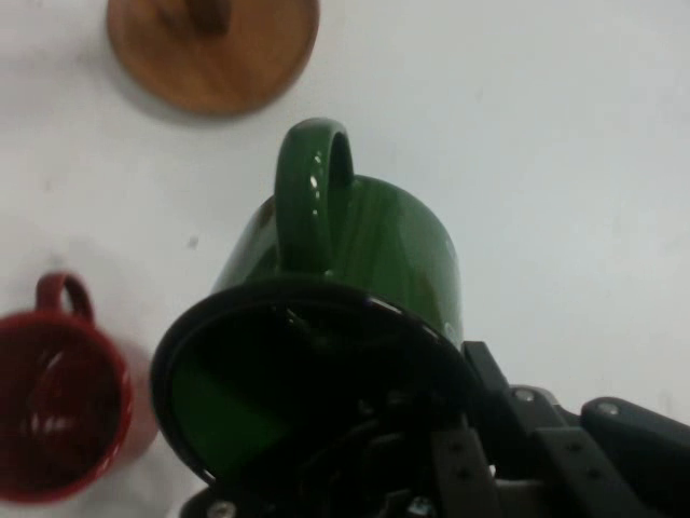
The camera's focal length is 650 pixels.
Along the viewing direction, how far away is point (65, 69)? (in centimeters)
About 48.1 cm from the camera.
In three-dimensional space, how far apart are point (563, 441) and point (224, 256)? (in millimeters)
Around 361 mm, point to point.
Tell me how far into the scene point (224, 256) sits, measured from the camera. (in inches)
Estimated at 17.7 in.
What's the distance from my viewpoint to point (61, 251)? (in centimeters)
Somewhere near 45.1 cm.
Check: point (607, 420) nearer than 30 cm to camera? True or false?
true
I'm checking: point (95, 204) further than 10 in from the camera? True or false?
true
